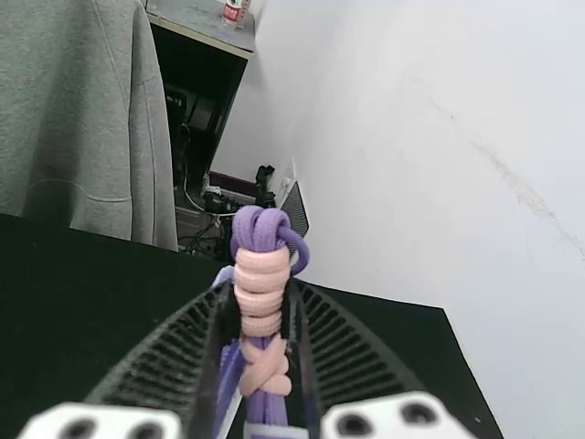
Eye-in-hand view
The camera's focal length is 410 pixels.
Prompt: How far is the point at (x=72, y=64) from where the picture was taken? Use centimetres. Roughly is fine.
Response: Maybe 61 centimeters.

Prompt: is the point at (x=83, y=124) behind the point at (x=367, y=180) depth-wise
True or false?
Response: False.

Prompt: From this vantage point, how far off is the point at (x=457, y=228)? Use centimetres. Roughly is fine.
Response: The point at (x=457, y=228) sits about 70 centimeters away.

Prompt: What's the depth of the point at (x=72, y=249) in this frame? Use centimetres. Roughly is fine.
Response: Roughly 49 centimeters.

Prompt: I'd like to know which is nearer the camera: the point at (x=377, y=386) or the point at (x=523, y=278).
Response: It's the point at (x=377, y=386).

